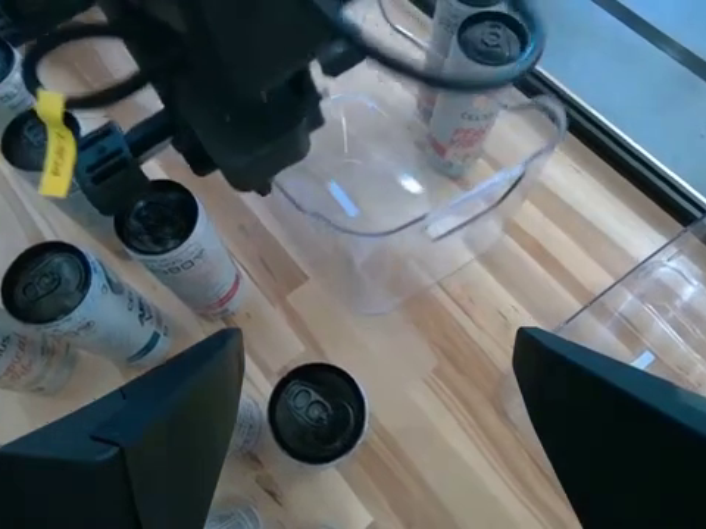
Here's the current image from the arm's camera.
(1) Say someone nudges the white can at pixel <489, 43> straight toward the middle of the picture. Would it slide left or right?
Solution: left
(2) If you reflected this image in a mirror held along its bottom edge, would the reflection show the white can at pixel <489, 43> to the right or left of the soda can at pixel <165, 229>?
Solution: right
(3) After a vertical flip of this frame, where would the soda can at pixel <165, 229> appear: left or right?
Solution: left
